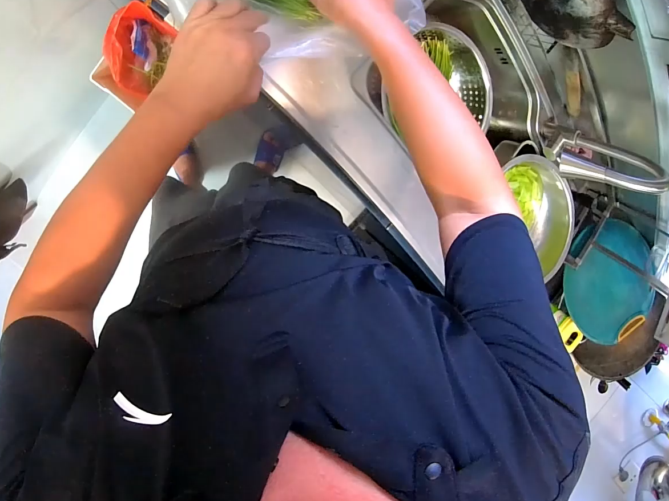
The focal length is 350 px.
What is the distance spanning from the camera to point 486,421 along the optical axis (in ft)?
0.588

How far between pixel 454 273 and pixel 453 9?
667mm

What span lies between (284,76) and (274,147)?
2.549 ft

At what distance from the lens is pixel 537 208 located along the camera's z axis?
885 mm

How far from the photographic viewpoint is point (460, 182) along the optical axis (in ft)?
1.074

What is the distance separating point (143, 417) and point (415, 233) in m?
0.593

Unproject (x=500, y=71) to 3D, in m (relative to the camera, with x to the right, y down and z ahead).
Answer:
(0.443, -0.426, 0.728)

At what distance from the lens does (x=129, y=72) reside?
0.500 metres

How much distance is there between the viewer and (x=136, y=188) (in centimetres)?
26.8

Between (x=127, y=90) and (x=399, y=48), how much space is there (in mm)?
479

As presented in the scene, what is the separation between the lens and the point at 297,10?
396mm

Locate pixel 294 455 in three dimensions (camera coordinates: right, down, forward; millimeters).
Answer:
(-16, 116, 173)

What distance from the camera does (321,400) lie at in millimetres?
195

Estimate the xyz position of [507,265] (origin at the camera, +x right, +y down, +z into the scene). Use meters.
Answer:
(0.155, 0.015, 0.285)

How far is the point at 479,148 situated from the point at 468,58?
0.575 m

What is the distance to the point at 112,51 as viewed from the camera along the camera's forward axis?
0.427 m

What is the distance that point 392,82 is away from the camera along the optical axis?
341 mm
